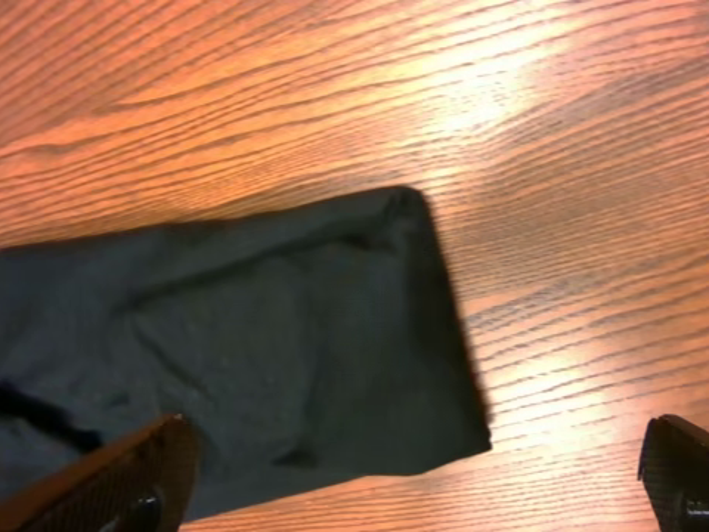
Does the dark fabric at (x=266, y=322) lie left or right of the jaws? Left, no doubt.
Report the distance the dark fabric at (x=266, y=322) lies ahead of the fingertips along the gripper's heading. Roughly 17.8 cm.
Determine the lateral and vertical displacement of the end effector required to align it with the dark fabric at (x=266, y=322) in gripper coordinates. Move the gripper 9.3 cm to the left and 8.2 cm down.
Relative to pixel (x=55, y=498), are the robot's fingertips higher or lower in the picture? In the picture, the robot's fingertips appear higher than pixel (x=55, y=498).
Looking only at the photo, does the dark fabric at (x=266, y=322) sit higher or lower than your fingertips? In the photo, the dark fabric at (x=266, y=322) appears higher than the fingertips.
